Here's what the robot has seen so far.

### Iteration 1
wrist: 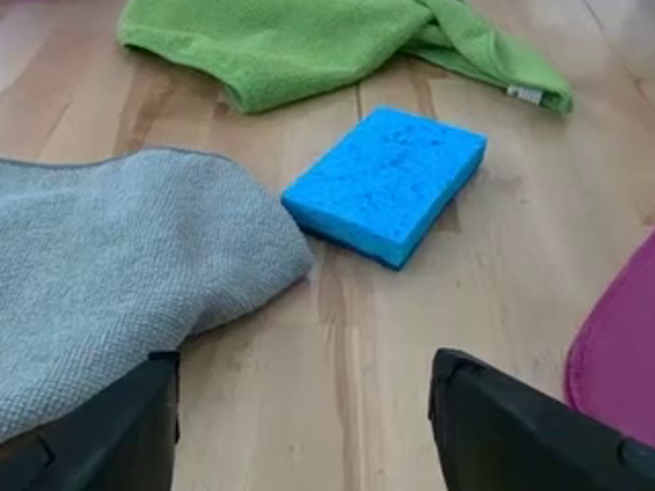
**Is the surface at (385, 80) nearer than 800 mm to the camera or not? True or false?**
True

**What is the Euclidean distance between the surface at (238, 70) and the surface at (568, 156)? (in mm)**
191


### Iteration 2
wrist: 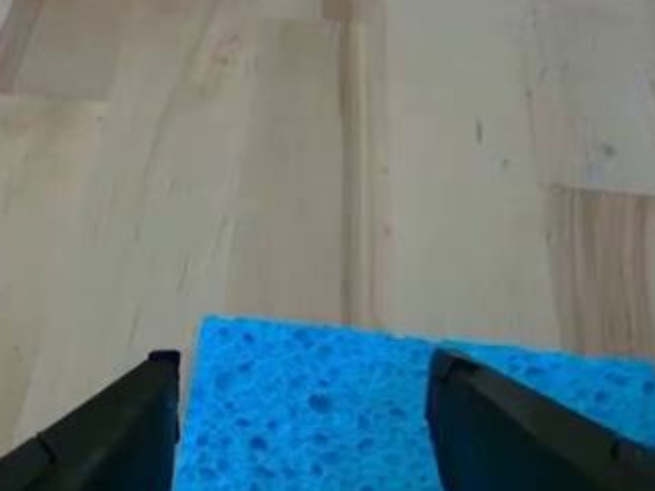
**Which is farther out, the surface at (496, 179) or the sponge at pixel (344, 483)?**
surface at (496, 179)

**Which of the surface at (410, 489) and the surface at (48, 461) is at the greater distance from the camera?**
surface at (410, 489)

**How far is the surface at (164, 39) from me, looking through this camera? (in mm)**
217

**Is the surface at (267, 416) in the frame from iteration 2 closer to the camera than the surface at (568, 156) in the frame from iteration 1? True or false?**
True

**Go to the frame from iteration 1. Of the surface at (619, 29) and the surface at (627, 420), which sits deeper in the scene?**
surface at (619, 29)

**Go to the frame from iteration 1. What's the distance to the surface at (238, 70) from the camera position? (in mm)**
394

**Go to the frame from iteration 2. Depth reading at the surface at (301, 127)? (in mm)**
203

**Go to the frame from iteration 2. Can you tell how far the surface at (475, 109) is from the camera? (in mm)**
216

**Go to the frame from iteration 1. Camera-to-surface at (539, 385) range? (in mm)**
254

